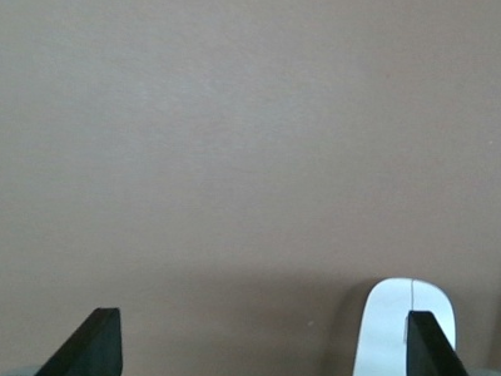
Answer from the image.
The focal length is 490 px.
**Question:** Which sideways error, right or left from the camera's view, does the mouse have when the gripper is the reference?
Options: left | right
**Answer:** right

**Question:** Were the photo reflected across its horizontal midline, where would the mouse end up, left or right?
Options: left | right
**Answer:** right

